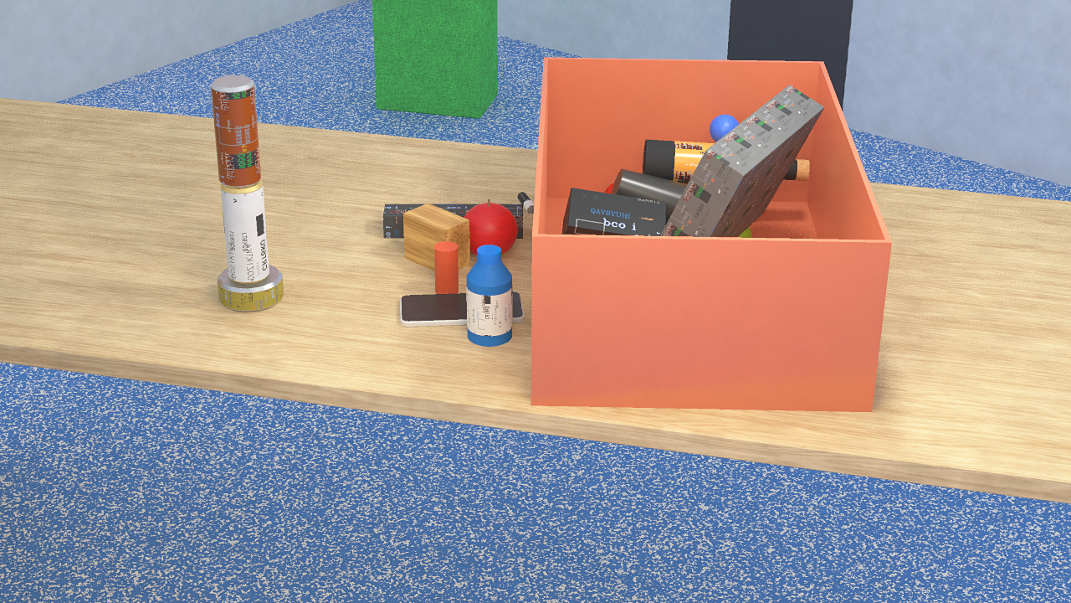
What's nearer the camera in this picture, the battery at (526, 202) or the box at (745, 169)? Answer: The box.
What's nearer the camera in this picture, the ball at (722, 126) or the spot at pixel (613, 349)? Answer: The spot at pixel (613, 349).
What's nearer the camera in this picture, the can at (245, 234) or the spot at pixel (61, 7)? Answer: The can at (245, 234).
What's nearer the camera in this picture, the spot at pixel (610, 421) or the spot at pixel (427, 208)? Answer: The spot at pixel (610, 421).
